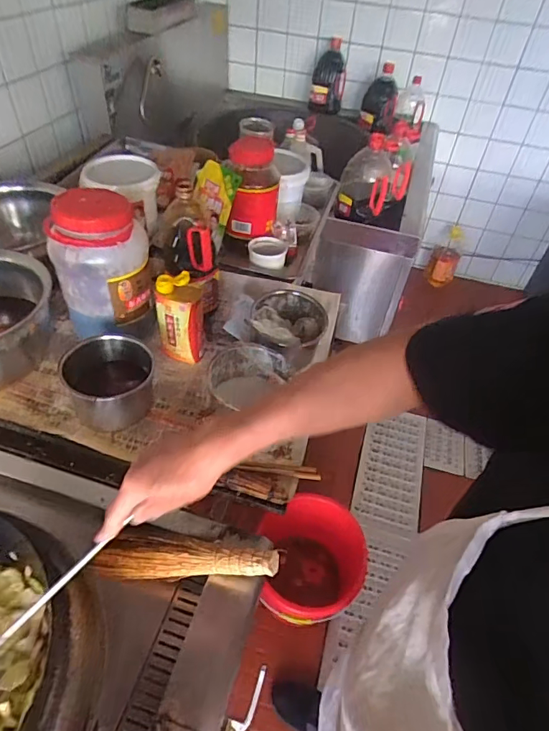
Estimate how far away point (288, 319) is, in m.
0.893
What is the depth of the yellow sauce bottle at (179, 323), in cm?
87.6
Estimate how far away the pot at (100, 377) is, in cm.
79.7
